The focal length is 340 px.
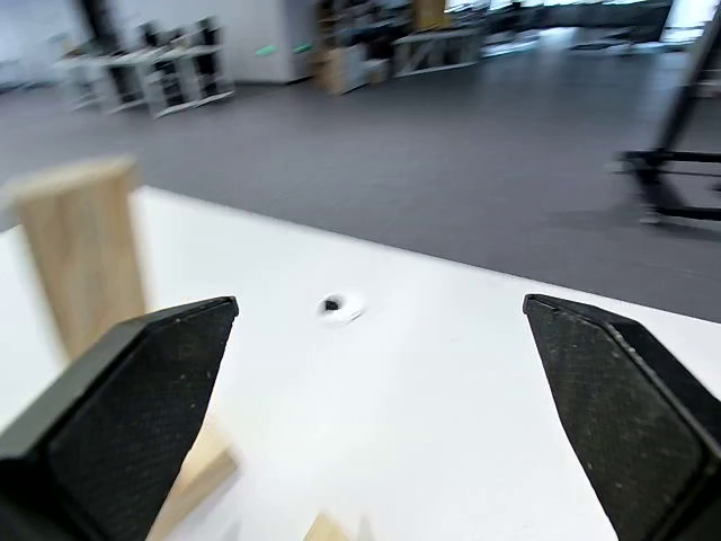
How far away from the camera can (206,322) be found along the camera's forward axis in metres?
0.08

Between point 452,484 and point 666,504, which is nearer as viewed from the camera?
point 666,504

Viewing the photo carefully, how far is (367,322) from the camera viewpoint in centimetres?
38.1

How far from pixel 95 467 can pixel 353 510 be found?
0.22 m

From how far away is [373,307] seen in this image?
15.74 inches

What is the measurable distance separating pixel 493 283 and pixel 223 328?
1.207 ft

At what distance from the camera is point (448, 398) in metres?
0.30

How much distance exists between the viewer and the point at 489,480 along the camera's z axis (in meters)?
0.24

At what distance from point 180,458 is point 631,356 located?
3.56 inches

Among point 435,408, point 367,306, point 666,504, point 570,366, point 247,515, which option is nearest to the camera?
point 666,504

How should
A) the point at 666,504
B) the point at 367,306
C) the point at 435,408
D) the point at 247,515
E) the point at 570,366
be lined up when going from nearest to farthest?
the point at 666,504
the point at 570,366
the point at 247,515
the point at 435,408
the point at 367,306

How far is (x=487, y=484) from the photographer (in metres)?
0.24

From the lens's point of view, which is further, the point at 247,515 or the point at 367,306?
the point at 367,306

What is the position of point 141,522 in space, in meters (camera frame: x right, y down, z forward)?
(-0.041, 0.042, 0.060)

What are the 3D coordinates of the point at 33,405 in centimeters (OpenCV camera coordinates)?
(-5.1, 1.8, 5.0)

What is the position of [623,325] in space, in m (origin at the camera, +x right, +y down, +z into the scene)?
(0.048, 0.007, 0.067)

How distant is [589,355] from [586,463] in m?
0.02

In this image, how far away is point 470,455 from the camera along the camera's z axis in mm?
260

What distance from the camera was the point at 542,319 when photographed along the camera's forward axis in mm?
91

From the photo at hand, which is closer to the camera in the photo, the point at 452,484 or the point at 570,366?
the point at 570,366

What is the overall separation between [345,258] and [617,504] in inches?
17.08

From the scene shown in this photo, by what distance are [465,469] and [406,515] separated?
0.05m

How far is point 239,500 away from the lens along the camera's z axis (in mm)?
237
